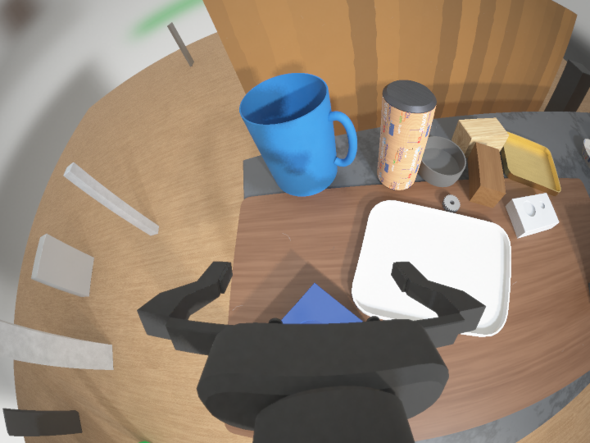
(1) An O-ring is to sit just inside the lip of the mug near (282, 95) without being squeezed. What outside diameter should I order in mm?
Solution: 91
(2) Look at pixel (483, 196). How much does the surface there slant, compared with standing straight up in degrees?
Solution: 0
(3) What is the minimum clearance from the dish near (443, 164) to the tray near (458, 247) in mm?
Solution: 41
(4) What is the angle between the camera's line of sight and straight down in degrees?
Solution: 29
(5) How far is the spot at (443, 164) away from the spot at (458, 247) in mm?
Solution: 120
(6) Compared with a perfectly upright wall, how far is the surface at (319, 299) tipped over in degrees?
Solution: 90
